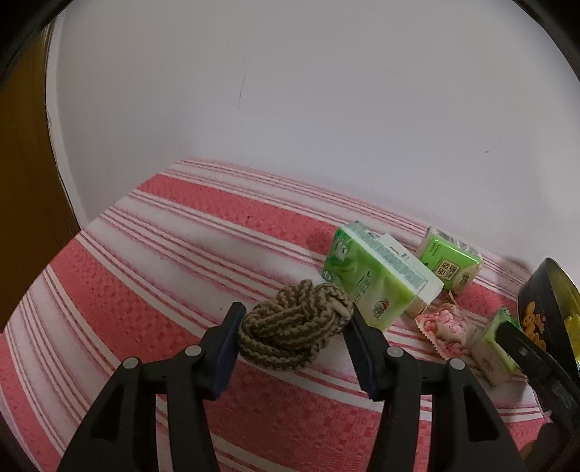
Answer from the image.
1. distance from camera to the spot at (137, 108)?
around 30 cm
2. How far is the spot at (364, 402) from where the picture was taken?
around 11 cm
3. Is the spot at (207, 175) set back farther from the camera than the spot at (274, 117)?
yes
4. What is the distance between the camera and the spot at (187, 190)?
around 27 cm
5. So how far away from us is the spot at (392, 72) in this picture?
around 17 cm
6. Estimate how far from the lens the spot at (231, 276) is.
around 18 cm
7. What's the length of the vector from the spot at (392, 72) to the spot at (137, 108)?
around 44 cm
